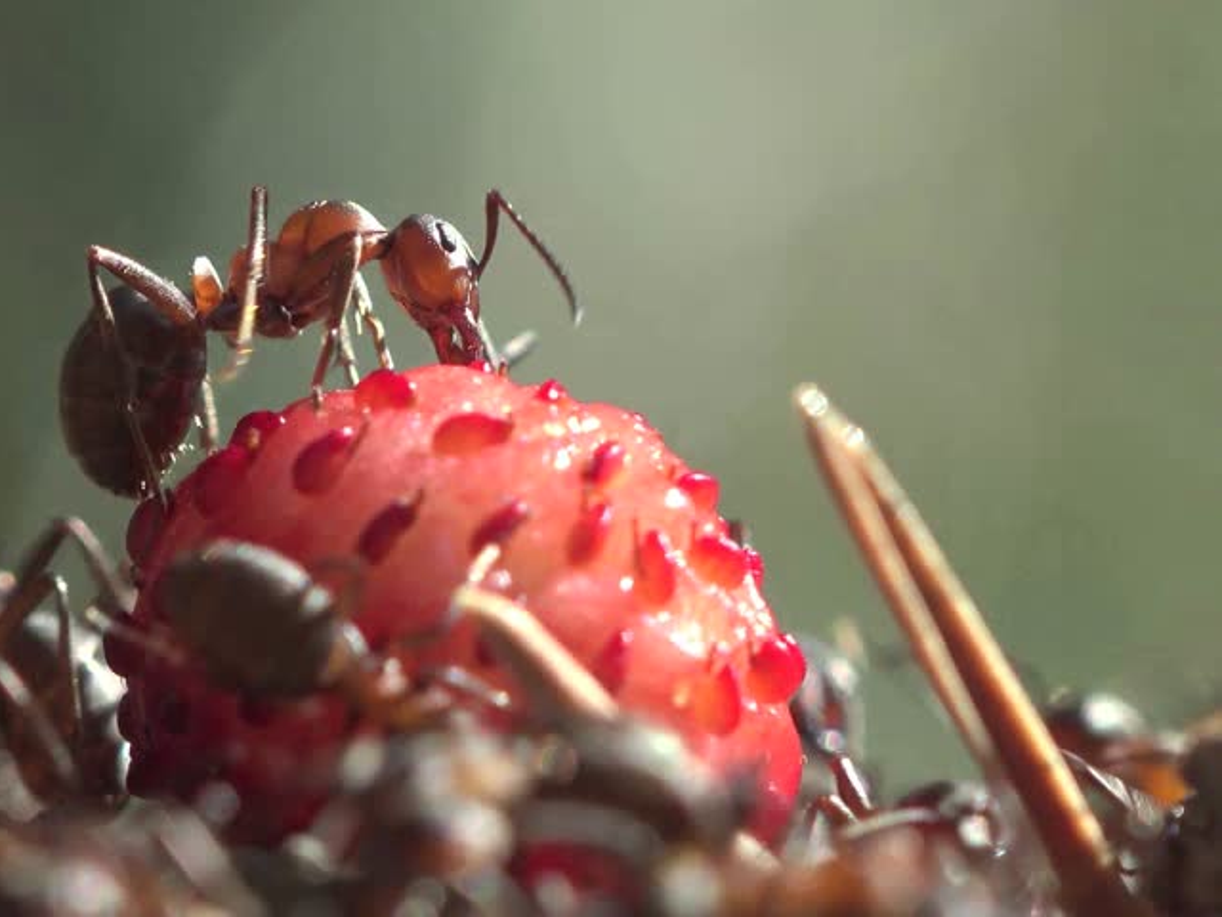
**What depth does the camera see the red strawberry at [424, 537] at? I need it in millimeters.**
Approximately 46 millimeters.

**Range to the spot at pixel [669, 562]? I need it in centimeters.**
It's about 4.7 centimeters away.

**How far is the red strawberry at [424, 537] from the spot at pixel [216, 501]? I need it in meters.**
That's roughly 0.004 meters.

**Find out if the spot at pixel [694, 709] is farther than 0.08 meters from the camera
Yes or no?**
No.

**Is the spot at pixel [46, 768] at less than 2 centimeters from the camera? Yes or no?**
No.

